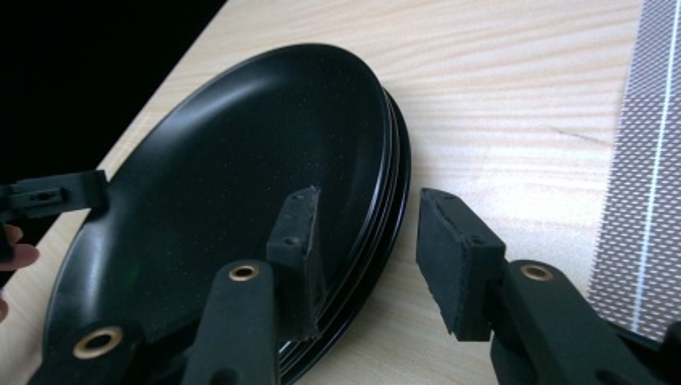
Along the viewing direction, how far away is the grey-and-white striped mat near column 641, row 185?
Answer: 12.6 cm
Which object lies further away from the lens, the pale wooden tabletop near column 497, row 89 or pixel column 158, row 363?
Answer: the pale wooden tabletop near column 497, row 89
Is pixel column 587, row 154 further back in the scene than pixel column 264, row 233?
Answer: no
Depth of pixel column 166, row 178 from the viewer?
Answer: 24.7 cm
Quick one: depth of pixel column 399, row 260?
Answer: 15.8 cm
